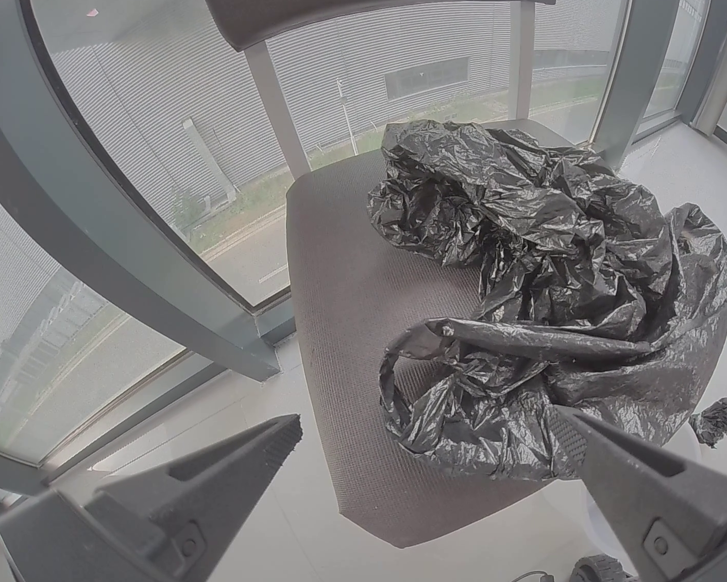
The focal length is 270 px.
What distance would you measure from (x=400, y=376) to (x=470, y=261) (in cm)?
8.6

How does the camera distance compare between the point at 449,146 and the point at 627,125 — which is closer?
the point at 449,146

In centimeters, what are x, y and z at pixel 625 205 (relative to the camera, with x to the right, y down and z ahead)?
(15.2, -5.1, 10.5)

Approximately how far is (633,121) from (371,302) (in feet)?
3.97

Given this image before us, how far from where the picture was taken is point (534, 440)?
10.1 centimetres

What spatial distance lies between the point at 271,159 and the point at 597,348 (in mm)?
523

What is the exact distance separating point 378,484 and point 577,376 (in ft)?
0.41

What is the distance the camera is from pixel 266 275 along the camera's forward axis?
64.7 cm

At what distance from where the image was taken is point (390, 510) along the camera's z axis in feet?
0.41

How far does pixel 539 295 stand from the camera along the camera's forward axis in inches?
5.21

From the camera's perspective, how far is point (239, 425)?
0.62 metres

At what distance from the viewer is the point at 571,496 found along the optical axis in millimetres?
355

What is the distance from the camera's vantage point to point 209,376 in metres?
0.69

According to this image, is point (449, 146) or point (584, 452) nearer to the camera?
point (584, 452)

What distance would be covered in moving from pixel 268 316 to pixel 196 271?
8.75 inches

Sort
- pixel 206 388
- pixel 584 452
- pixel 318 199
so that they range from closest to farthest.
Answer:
pixel 584 452, pixel 318 199, pixel 206 388

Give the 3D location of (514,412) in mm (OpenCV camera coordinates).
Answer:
(73, 62, 113)

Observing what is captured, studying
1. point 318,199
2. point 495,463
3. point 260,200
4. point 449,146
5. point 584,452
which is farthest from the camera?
point 260,200

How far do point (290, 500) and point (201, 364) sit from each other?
402mm

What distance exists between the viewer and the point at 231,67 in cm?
31.1

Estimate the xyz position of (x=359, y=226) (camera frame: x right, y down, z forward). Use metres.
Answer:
(-0.004, -0.058, 0.237)

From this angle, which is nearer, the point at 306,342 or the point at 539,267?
the point at 539,267

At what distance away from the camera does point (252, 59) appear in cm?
22.2
